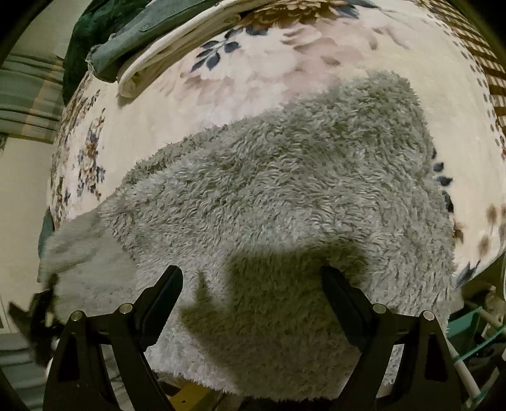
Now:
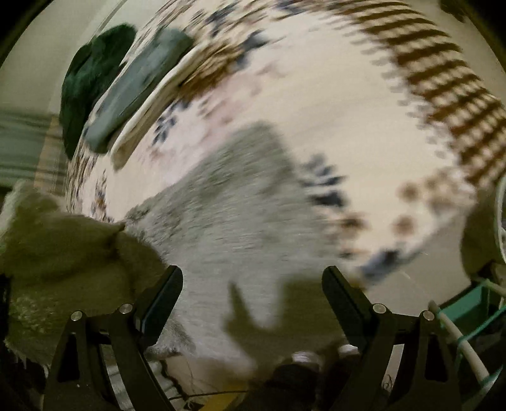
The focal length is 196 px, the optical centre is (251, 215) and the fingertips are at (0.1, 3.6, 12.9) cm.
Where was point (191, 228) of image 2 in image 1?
[268, 200]
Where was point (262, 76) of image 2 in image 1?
[377, 34]
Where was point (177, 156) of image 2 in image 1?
[237, 87]
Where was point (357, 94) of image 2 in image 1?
[467, 102]
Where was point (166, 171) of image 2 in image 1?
[213, 104]
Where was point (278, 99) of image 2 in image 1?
[401, 66]
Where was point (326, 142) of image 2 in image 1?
[441, 135]
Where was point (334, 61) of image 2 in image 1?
[449, 60]
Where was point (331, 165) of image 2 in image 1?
[443, 163]
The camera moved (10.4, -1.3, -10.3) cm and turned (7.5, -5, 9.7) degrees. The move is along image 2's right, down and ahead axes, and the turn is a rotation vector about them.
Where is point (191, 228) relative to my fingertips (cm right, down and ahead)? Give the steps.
Same point in image 1: (268, 200)
Lens distortion: small
Corrected for the turn = (268, 200) rotated by (-7.5, 5, -9.7) degrees = (285, 221)
Disparity in x = 285 - 191 = 94 px
Pixels from centre = 285 - 251 = 34 px
Depth = (focal length * move right - pixels from centre * move ahead) / disparity = (196 * 10.4 - 34 * (-10.3)) / 94 = (2038.4 - (-350.2)) / 94 = 2388.6 / 94 = 25.4 cm
Right of the camera ~ -8.0 cm
Down from the camera ~ 1.7 cm
Offset = (right, down, depth) - fingertips = (-8.0, 1.7, 25.4) - (0.1, 3.6, 12.9) = (-8.1, -1.9, 12.5) cm
Between the fingers? no
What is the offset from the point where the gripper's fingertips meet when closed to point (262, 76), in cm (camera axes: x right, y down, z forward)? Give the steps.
Same point in image 1: (377, 34)
Lens distortion: too large to triangulate
Depth by eye ~ 23.1 cm
Right of the camera ~ 1.6 cm
Down from the camera ~ -20.2 cm
Offset = (right, down, depth) - fingertips = (1.6, -20.2, 23.1) - (0.1, 3.6, 12.9) = (1.5, -23.8, 10.2) cm
Between the fingers? no
